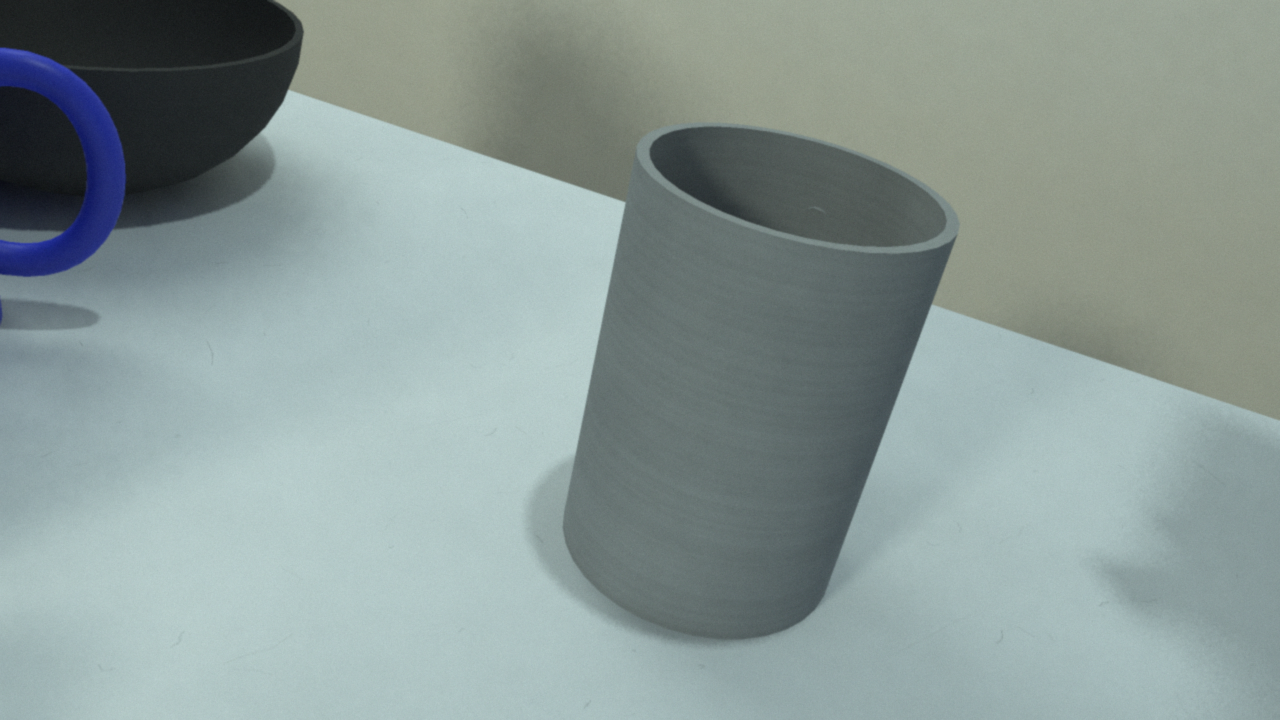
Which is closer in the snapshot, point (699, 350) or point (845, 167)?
point (699, 350)

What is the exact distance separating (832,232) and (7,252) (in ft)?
0.778

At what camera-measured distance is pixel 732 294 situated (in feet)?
0.724

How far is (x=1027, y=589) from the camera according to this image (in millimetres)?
307

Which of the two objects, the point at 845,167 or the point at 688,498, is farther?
the point at 845,167

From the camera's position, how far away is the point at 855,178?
10.80 inches

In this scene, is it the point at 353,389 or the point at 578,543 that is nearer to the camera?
the point at 578,543

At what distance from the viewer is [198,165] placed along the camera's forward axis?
1.320 ft

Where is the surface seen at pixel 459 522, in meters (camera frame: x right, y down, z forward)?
(-0.049, 0.044, 0.285)

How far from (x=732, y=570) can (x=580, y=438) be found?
0.174 feet

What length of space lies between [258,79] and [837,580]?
27.3cm

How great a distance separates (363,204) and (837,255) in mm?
288

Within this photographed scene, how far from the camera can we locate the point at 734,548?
0.251 m

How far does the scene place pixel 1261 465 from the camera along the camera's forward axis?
15.84 inches

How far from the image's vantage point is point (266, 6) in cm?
45.9

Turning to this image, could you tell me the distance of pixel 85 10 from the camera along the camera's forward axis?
46.9cm

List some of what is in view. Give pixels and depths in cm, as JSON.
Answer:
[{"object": "mug", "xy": [746, 371], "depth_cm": 22.7}]

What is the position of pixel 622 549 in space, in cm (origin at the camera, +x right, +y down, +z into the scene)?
(-0.4, 4.7, 26.2)
